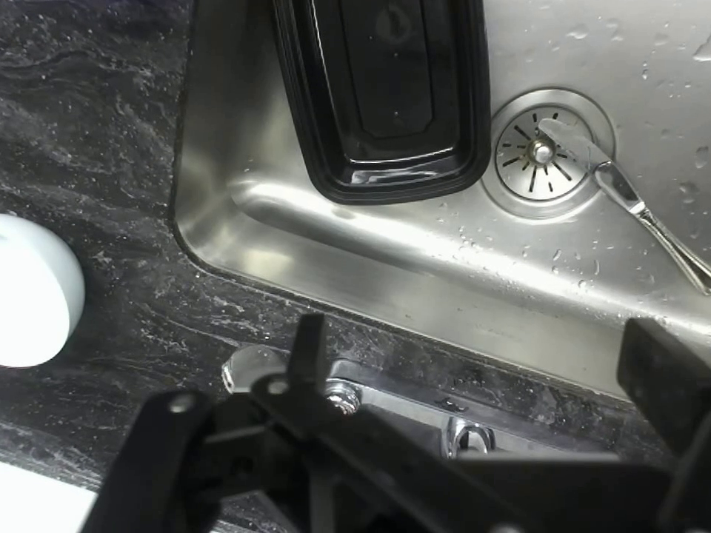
Q1. Give me the difference in range between the spot at (238, 199) and the spot at (612, 451), the first being farther. Tell me briefly.
A1. About 0.077 m further away.

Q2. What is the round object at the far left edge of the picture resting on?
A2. It is resting on a dark countertop with a pale, marble-like pattern.

Q3. Is the spot at (1, 27) at a shallower depth than the knife near (672, 244)? (Y/N)
A3. Y

Q4. How much is the distance from the spot at (612, 451) to the knife near (672, 244)? Answer in a sentence.
A4. My estimate is 0.198 m.

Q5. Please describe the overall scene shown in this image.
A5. The image shows a stainless steel sink set into a dark, marbled countertop, viewed from above. Inside the sink are a rectangular container and a metal utensil lying partly across the drain, with water droplets scattered over the surface. Part of a faucet fixture and the dark, blurred structure of a gripper appear along the lower portion of the view.

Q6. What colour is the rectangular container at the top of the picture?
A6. The rectangular container is black.

